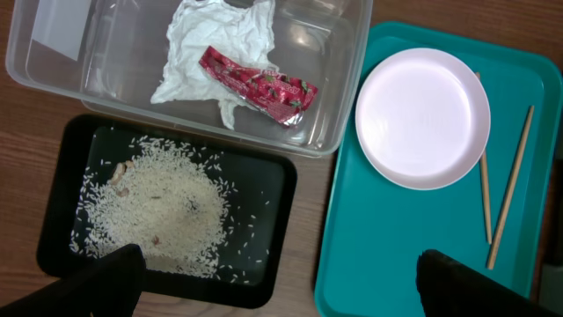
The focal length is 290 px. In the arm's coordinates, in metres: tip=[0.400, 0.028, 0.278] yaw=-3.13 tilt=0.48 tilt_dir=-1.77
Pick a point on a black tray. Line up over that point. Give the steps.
Black tray: pixel (262, 172)
Where the gripper would land: (258, 187)
Gap right in the image ≈ 0.004 m
Gap up in the image ≈ 0.020 m
Image right, in the arm's axes = (cos(yaw), sin(yaw)) = (cos(-3.13), sin(-3.13)) = (-1.000, -0.012)
Image up, in the arm's axes = (-sin(yaw), cos(yaw)) = (0.012, -1.000)
Move = gap right × image right + gap up × image up = 0.004 × (-1.000, -0.012) + 0.020 × (0.012, -1.000) = (-0.004, -0.020) m
New position = tip + move = (0.400, 0.028) + (-0.004, -0.020) = (0.396, 0.008) m
Length of the move = √((-0.004)² + (-0.020)²) = 0.02040 m
Lined up before moving (within 0.02 m)? 0.02040 ≥ 0.02, so no
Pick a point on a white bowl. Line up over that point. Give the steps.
White bowl: pixel (423, 111)
Where the gripper would land: (258, 187)
Gap right in the image ≈ 0.224 m
Gap up in the image ≈ 0.104 m
Image right, in the arm's axes = (cos(yaw), sin(yaw)) = (cos(-3.13), sin(-3.13)) = (-1.000, -0.012)
Image up, in the arm's axes = (-sin(yaw), cos(yaw)) = (0.012, -1.000)
Move = gap right × image right + gap up × image up = 0.224 × (-1.000, -0.012) + 0.104 × (0.012, -1.000) = (-0.223, -0.107) m
New position = tip + move = (0.400, 0.028) + (-0.223, -0.107) = (0.177, -0.079) m
Length of the move = √((-0.223)² + (-0.107)²) = 0.247 m
Lined up before moving (within 0.02 m)? 0.247 ≥ 0.02, so no
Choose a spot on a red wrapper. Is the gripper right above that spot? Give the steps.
Red wrapper: pixel (282, 95)
Where the gripper would land: (258, 187)
Gap right in the image ≈ 0.026 m
Gap up in the image ≈ 0.112 m
Image right, in the arm's axes = (cos(yaw), sin(yaw)) = (cos(-3.13), sin(-3.13)) = (-1.000, -0.012)
Image up, in the arm's axes = (-sin(yaw), cos(yaw)) = (0.012, -1.000)
Move = gap right × image right + gap up × image up = 0.026 × (-1.000, -0.012) + 0.112 × (0.012, -1.000) = (-0.025, -0.112) m
New position = tip + move = (0.400, 0.028) + (-0.025, -0.112) = (0.375, -0.084) m
Length of the move = √((-0.025)² + (-0.112)²) = 0.115 m
Lined up (within 0.02 m)? 0.115 ≥ 0.02, so no
